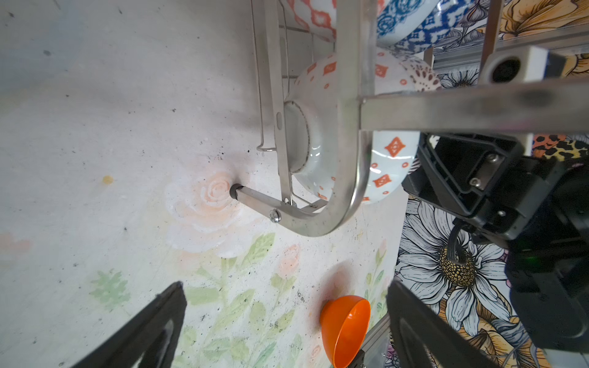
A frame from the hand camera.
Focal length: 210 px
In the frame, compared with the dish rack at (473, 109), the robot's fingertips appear lower.
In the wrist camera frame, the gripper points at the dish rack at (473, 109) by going up.
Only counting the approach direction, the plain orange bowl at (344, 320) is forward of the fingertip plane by 13.4 centimeters.
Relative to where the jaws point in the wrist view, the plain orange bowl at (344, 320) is 24.6 centimeters down.
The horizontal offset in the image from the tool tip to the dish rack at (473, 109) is 5.2 centimeters right.
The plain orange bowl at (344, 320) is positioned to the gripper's right.
